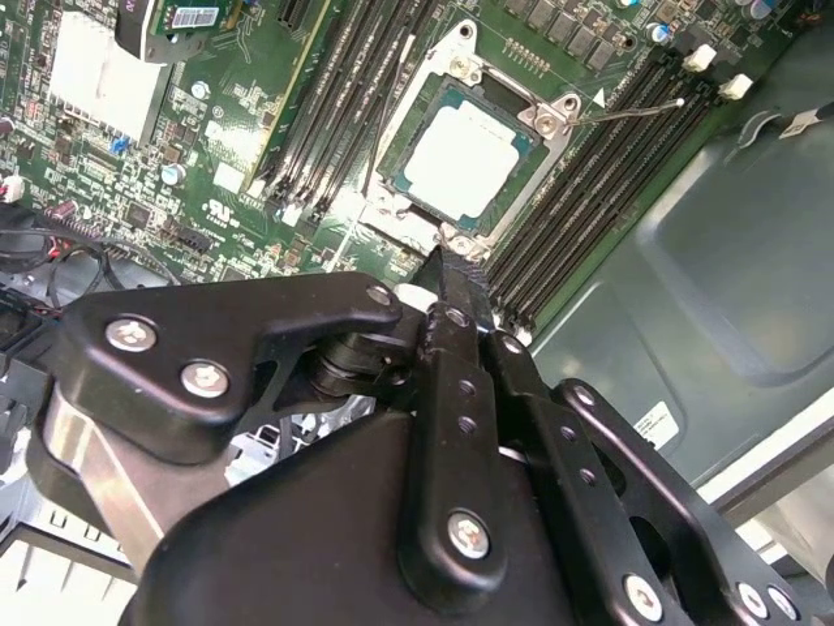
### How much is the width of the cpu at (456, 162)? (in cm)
4.5 cm

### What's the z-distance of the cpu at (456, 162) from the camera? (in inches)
9.5 in

